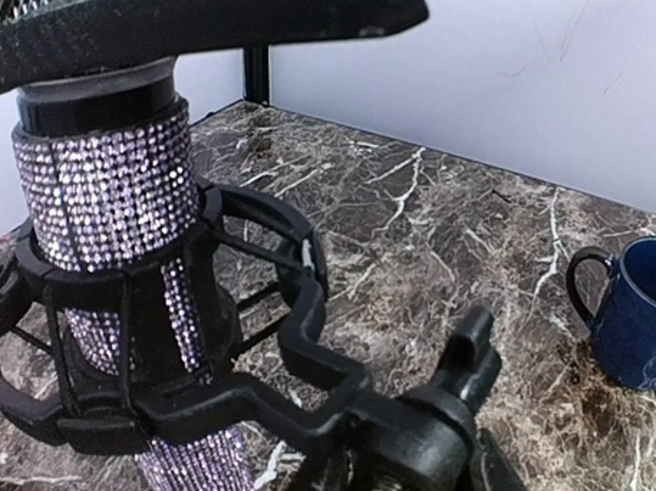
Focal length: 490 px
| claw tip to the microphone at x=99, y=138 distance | 8.6 centimeters |
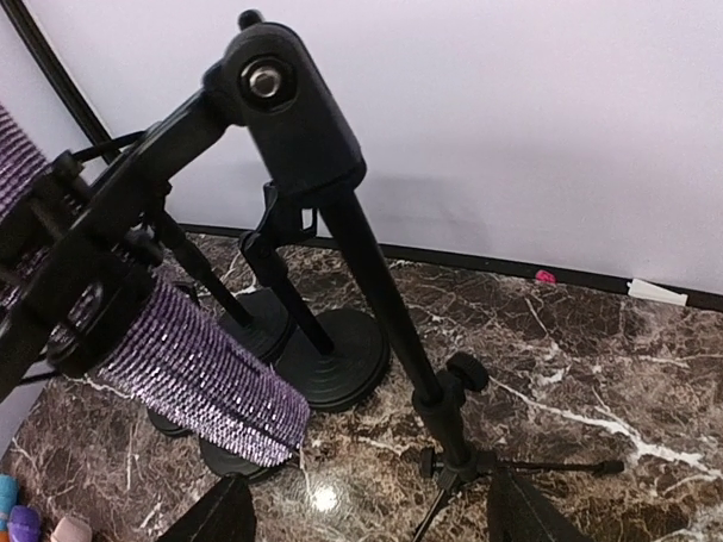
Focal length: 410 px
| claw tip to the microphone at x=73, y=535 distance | 44.3 centimeters |
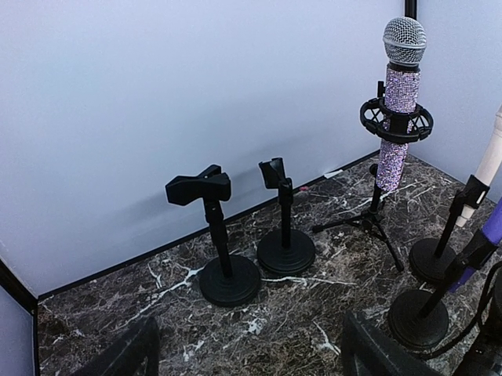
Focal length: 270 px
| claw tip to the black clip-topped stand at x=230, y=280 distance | 37.1 centimeters |
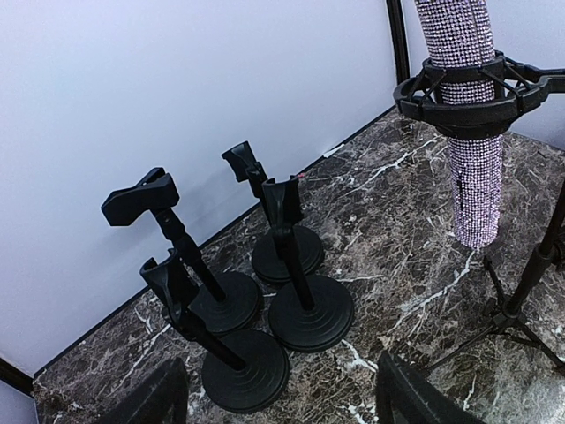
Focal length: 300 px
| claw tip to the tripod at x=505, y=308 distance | 29.5 centimeters |
